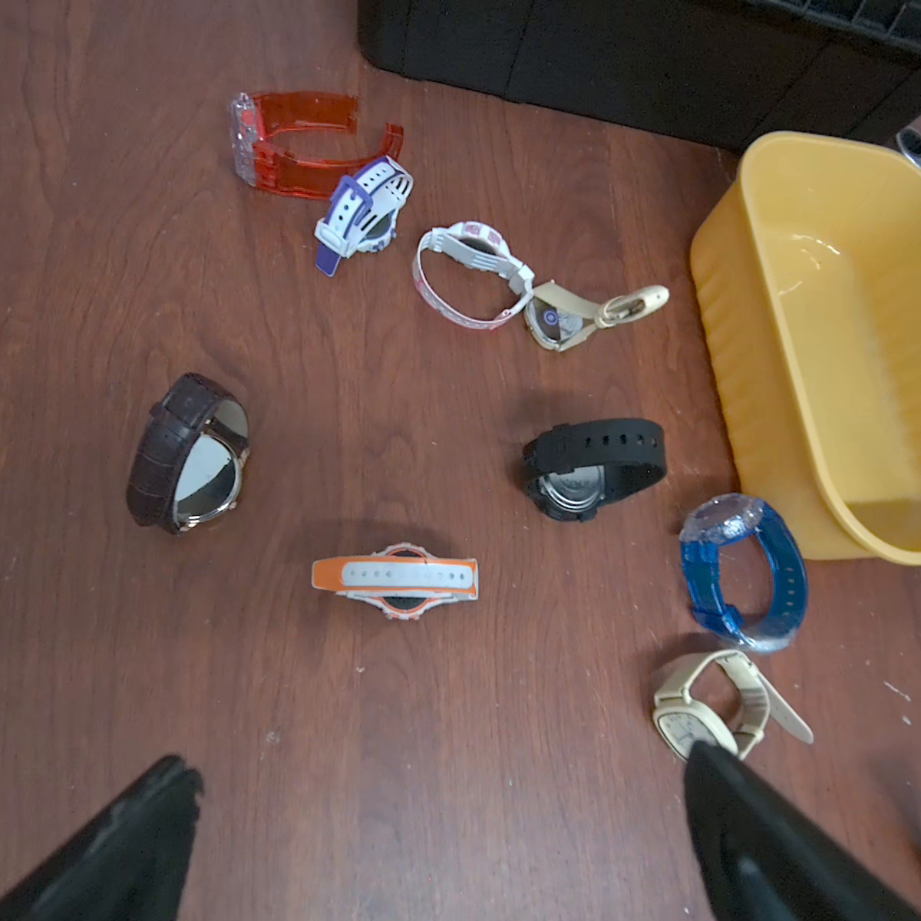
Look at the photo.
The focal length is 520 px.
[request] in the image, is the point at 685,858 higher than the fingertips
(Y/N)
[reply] N
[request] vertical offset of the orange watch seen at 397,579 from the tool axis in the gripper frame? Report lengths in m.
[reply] 0.05 m down
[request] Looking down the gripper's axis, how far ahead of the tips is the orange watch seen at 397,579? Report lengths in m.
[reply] Roughly 0.11 m
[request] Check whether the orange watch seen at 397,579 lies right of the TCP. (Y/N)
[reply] N
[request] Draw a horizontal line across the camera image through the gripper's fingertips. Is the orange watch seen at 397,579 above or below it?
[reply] Above
